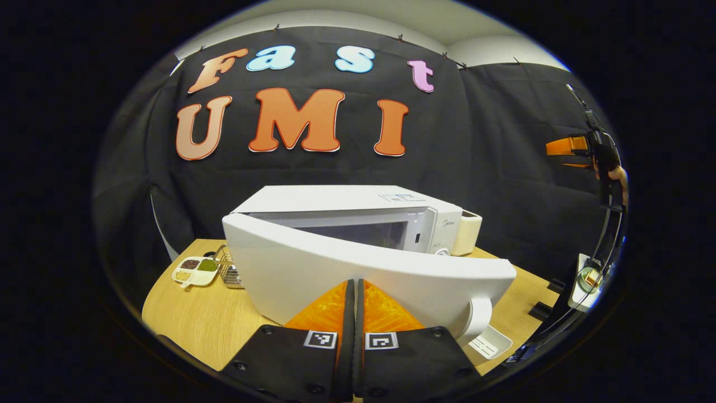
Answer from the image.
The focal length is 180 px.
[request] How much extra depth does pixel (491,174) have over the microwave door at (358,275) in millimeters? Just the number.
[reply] 676
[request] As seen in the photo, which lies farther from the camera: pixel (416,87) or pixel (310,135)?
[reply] pixel (416,87)
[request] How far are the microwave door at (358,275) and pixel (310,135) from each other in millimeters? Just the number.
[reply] 642
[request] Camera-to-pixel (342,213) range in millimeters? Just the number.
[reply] 275
